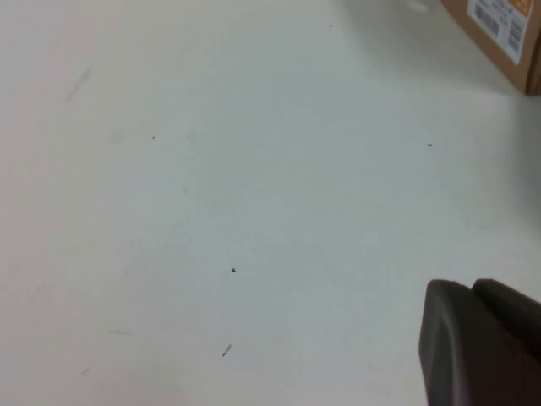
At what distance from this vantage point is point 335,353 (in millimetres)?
236

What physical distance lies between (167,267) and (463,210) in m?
0.170

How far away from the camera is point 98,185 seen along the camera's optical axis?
344 millimetres

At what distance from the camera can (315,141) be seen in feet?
1.159

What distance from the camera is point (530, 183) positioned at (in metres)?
0.303

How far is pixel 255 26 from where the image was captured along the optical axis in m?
0.494

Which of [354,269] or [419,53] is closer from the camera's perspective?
[354,269]

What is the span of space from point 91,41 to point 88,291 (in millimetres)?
321

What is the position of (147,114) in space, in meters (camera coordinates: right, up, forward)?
(-0.094, 0.075, 0.402)

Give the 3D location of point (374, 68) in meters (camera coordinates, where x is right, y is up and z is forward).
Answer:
(0.086, 0.115, 0.414)

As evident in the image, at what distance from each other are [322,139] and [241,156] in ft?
0.190

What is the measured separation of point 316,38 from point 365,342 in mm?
312

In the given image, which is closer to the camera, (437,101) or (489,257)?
(489,257)

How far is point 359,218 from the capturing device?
29.6 centimetres

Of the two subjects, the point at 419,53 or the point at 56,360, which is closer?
the point at 56,360

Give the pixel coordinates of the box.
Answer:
[498,33]

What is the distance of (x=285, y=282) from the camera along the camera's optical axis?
0.881 feet

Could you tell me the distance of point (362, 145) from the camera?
34.5 cm
